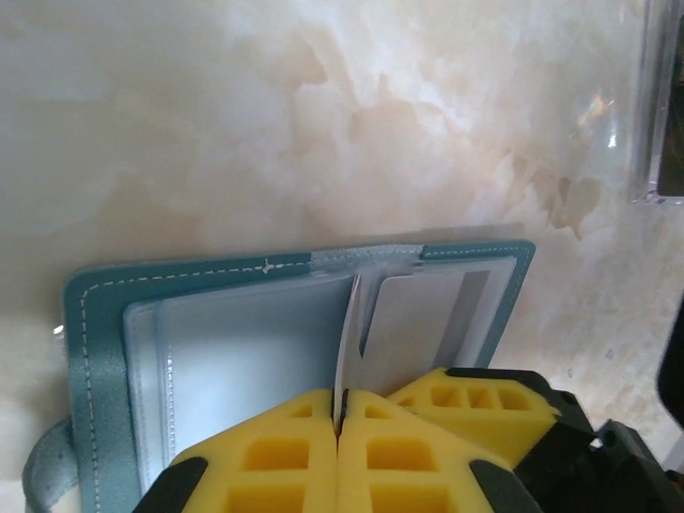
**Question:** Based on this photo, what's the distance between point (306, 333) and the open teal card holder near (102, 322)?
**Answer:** 5.7 cm.

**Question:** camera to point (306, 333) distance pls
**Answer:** 13.0 cm.

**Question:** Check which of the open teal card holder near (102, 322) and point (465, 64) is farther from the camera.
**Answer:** Point (465, 64).

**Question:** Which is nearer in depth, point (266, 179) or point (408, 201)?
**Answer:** Point (266, 179).

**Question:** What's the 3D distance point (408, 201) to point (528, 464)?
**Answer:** 10.1 cm.

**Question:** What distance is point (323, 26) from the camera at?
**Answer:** 9.9 cm.

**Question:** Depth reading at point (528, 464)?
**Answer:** 14.5 cm.

